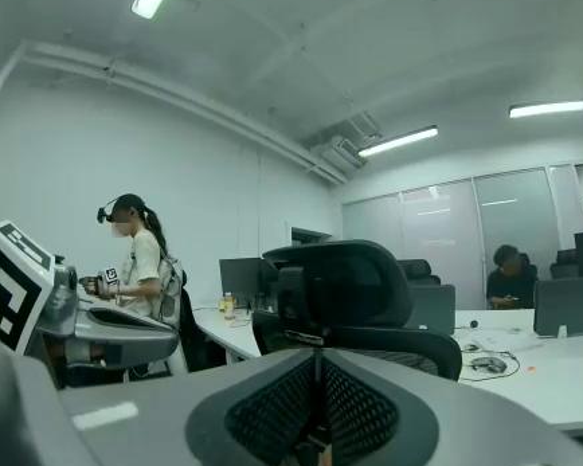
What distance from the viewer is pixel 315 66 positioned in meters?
2.12

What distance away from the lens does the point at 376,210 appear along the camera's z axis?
3.33 meters

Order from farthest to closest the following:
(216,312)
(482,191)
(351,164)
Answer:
(351,164)
(482,191)
(216,312)

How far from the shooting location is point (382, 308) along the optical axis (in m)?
0.32

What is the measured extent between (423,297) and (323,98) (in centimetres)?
289.2

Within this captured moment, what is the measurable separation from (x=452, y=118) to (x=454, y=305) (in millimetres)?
3332

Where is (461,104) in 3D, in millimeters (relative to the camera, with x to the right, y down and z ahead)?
(2525, -2112, 2254)

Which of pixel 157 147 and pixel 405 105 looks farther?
pixel 405 105

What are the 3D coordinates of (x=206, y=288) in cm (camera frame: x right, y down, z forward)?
(-99.7, 61.6, 224.9)

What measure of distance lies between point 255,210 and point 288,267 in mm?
2580

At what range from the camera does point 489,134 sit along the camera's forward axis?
6.700ft

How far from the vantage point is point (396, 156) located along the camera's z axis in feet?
10.39

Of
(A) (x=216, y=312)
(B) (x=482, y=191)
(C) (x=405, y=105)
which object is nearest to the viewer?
(A) (x=216, y=312)

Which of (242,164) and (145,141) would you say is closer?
(145,141)

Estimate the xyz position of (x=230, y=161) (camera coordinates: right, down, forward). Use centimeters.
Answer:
(-81.7, -94.4, 265.3)

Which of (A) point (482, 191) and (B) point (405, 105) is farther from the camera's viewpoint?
(B) point (405, 105)

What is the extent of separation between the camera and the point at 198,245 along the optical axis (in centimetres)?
226.1

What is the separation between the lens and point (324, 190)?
398.3cm

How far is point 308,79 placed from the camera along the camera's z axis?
91.51 inches

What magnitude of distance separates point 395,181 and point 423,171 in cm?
50.2

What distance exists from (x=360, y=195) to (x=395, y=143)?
1267mm

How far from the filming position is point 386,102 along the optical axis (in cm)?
258.8

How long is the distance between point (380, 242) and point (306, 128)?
2307mm
